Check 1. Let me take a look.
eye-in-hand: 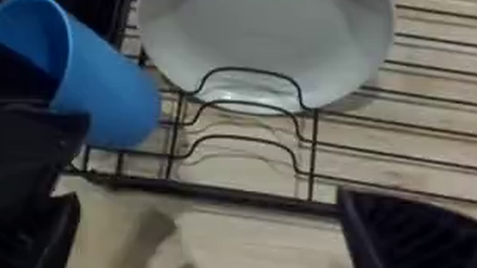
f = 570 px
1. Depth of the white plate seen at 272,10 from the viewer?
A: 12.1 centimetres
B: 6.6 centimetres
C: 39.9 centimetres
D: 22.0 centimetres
C: 39.9 centimetres
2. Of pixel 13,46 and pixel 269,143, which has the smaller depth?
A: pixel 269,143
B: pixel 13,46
B: pixel 13,46
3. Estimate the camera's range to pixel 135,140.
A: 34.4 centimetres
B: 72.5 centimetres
A: 34.4 centimetres
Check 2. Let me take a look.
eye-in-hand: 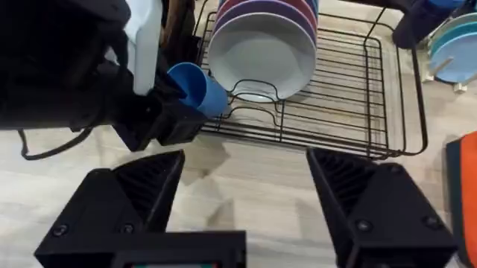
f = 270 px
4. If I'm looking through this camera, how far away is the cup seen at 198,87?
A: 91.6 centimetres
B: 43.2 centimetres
B: 43.2 centimetres
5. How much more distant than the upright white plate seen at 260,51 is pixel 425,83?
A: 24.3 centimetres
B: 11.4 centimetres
B: 11.4 centimetres
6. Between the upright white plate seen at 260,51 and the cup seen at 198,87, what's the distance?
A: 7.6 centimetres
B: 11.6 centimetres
B: 11.6 centimetres
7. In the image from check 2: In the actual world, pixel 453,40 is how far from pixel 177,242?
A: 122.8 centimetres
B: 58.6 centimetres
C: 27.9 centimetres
B: 58.6 centimetres
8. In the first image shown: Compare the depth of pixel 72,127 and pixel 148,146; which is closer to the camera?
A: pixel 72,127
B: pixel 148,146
A: pixel 72,127
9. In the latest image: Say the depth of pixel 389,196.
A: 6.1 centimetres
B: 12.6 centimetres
B: 12.6 centimetres
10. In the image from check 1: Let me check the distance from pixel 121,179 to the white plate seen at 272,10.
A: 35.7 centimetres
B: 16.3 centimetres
B: 16.3 centimetres
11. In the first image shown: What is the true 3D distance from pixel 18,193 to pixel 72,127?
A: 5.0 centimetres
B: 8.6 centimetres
A: 5.0 centimetres
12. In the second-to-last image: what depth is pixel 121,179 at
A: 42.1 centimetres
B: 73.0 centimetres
A: 42.1 centimetres
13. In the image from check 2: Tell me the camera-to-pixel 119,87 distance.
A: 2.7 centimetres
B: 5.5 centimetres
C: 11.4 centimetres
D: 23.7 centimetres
D: 23.7 centimetres
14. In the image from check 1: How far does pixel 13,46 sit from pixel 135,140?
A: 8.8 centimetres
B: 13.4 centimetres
A: 8.8 centimetres
